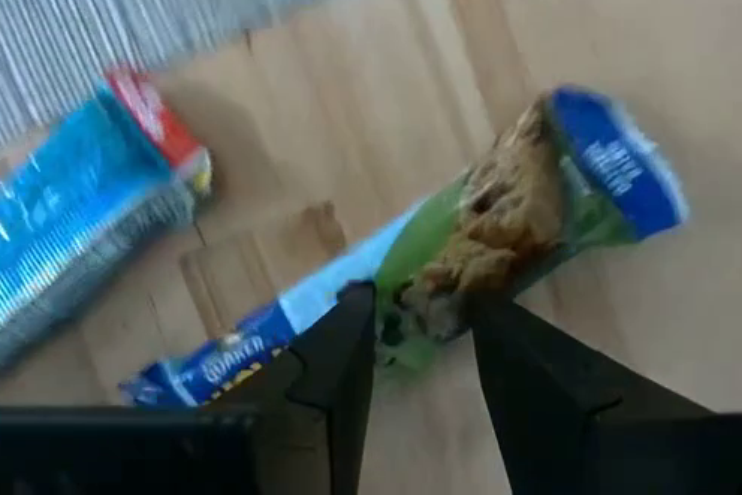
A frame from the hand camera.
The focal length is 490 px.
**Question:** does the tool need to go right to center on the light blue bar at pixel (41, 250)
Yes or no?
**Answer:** No.

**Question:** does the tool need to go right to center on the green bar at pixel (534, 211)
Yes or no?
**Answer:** Yes.

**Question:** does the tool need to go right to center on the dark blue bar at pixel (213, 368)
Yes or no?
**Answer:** No.

